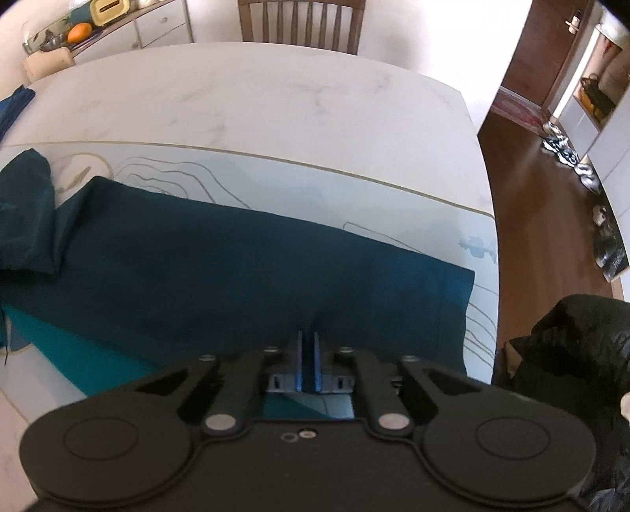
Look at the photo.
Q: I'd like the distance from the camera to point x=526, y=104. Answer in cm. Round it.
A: around 177 centimeters
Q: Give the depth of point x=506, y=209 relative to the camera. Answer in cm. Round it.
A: around 120 centimeters
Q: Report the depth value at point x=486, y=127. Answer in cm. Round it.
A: around 150 centimeters
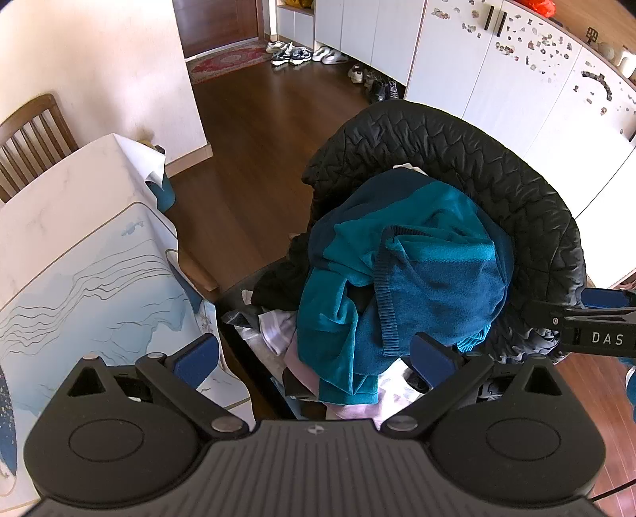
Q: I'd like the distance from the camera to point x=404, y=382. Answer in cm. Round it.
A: around 37 centimeters
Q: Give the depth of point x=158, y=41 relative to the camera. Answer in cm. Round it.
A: around 77 centimeters
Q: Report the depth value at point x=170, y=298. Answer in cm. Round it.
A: around 27 centimeters
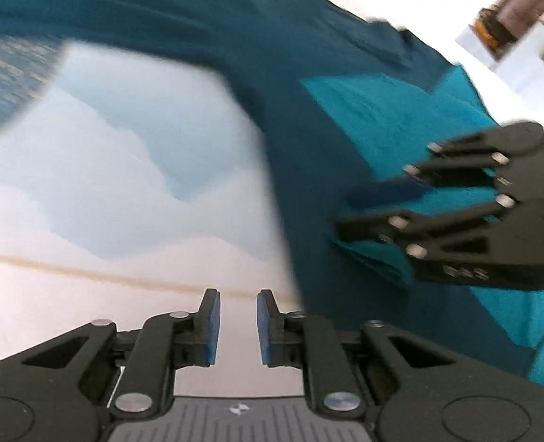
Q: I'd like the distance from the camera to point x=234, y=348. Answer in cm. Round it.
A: around 17 centimeters
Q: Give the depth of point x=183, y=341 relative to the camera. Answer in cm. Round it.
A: around 9 centimeters
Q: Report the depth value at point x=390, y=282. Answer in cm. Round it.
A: around 24 centimeters
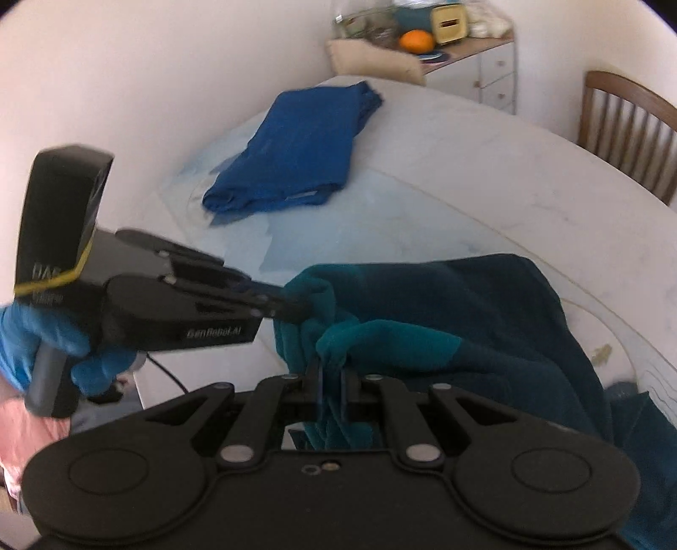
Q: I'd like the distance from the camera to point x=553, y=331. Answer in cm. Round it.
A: around 27 centimeters
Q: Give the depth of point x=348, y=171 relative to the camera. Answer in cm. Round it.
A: around 48 centimeters
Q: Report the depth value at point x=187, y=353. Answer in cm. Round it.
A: around 38 centimeters
